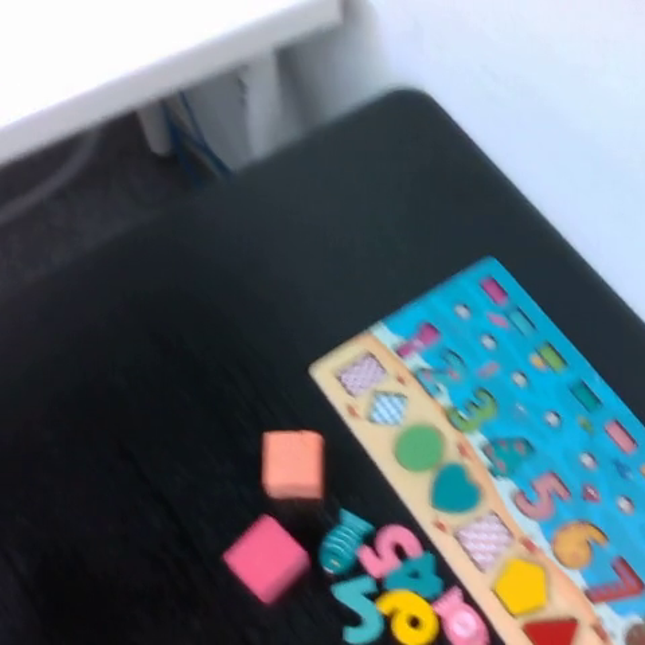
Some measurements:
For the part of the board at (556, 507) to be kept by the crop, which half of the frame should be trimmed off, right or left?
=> left
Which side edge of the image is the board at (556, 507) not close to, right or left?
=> left
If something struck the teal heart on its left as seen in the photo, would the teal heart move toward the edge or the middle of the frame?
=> the edge
